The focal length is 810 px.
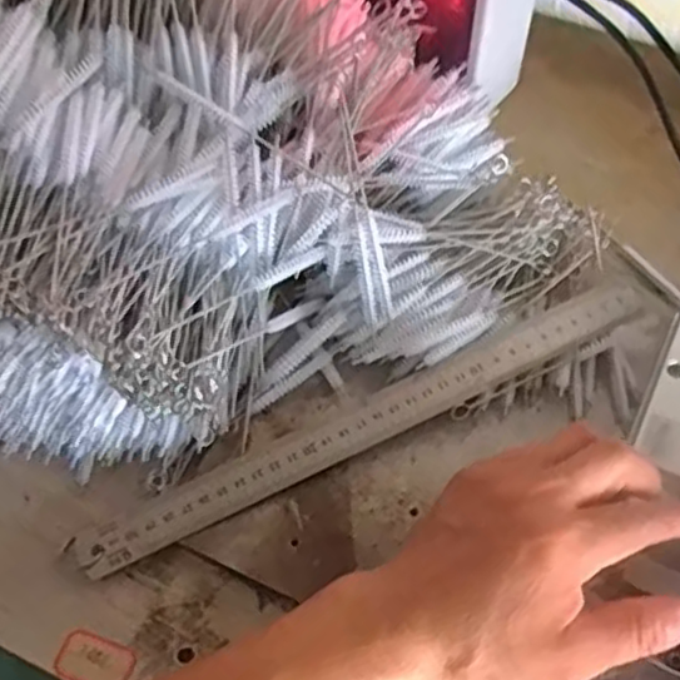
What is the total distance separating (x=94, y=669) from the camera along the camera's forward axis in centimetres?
38.9

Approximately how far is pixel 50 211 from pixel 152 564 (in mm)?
181

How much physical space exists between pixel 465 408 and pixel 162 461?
0.539ft

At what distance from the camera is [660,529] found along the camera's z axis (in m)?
0.345

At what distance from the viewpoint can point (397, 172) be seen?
47.6 cm

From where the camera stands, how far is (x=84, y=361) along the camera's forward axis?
381mm

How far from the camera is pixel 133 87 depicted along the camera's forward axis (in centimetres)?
44.4

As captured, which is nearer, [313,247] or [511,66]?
[313,247]

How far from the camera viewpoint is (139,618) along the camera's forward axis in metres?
0.401

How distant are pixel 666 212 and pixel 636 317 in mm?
121

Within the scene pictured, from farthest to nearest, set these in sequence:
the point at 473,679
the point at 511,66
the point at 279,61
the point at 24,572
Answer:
the point at 511,66
the point at 279,61
the point at 24,572
the point at 473,679

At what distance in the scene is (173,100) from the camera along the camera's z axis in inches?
17.67

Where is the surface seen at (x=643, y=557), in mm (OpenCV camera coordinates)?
(140, 100, 361)

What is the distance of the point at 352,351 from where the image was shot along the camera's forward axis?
443 mm

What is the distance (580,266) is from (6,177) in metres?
0.307

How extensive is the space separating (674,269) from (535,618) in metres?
0.282

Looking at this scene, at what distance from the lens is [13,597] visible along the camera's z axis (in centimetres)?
41.1

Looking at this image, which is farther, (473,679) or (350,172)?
(350,172)

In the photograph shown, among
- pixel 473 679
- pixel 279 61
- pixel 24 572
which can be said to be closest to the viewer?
pixel 473 679

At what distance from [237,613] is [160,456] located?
0.301 feet

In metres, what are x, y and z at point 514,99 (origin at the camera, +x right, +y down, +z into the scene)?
(0.123, -0.168, 0.590)

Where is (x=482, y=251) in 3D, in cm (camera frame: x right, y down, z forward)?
(8.1, -4.9, 46.6)

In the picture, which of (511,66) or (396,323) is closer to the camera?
(396,323)
